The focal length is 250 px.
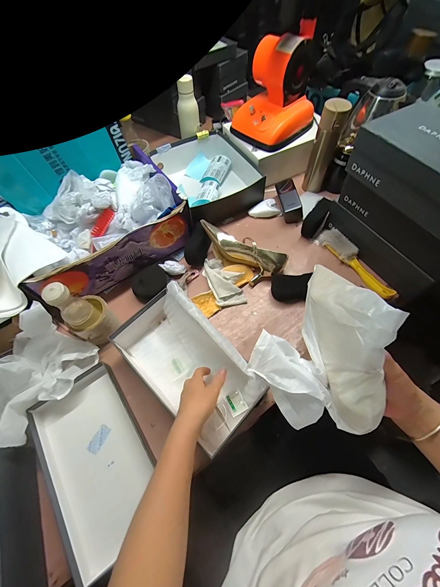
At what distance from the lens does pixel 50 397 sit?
0.48m

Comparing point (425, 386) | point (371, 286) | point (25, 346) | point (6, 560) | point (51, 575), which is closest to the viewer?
point (6, 560)

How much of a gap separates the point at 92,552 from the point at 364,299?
57.0cm

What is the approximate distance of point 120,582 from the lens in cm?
22.1

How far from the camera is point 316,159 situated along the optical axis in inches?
27.95

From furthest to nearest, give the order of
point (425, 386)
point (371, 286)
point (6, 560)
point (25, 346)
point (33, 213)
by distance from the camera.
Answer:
point (425, 386), point (33, 213), point (371, 286), point (25, 346), point (6, 560)

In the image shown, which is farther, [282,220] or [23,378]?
[282,220]

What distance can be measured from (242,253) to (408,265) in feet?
1.19

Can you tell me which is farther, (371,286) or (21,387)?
(371,286)

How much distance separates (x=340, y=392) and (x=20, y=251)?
0.66 metres

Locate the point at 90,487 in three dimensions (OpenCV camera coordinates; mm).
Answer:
(-235, 351, 451)

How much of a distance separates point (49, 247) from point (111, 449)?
0.46 metres

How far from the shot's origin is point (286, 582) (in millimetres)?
259

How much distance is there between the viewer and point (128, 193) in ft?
2.15

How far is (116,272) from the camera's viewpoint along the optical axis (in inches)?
24.61

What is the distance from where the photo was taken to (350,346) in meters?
0.28

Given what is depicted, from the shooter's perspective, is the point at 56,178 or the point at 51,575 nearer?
the point at 51,575

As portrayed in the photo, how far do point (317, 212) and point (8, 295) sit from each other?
2.414 ft

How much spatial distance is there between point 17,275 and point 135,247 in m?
0.24

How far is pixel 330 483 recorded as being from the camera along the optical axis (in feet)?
1.22

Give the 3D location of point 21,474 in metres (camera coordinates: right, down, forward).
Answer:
(-0.346, 0.316, 0.434)

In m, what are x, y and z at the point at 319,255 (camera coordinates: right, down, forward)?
(0.271, -0.103, 0.675)

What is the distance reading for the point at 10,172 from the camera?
0.60m
